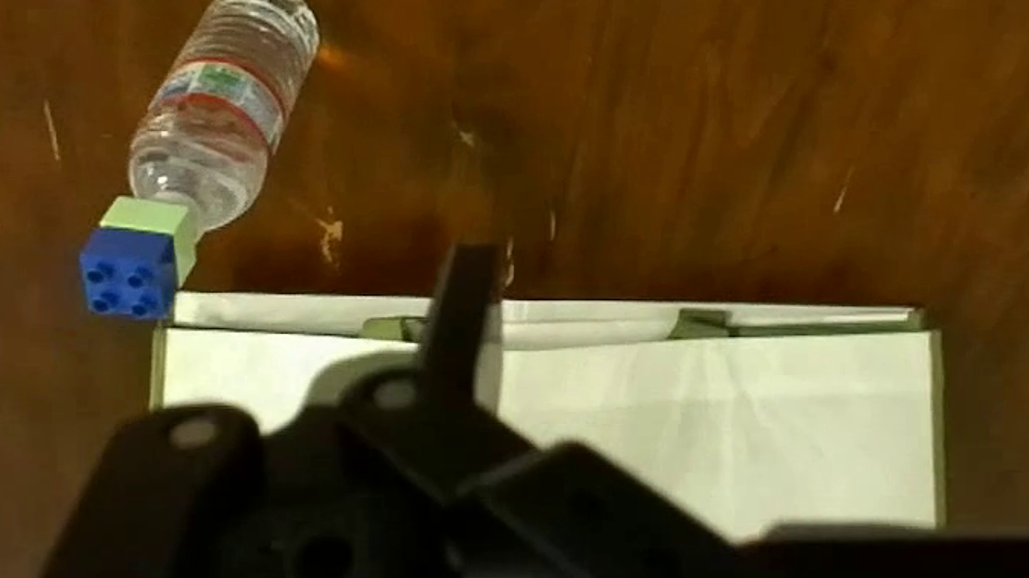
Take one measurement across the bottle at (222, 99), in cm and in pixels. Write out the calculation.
True size ≈ 6.0 cm
Edges: (169, 72), (282, 129)
Apparent size = √((282 - 169)² + (129 - 72)²) = 127 px
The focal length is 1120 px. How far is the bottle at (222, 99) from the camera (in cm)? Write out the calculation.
Distance = focal length × true size / apparent size = 1120 × 6.0 / 127 = 52.9 cm
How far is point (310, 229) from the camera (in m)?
0.750
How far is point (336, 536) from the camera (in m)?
0.113
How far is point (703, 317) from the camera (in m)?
0.789
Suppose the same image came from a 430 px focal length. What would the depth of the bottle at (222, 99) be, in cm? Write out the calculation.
Distance = focal length × true size / apparent size = 430 × 6.0 / 127 = 20.3 cm
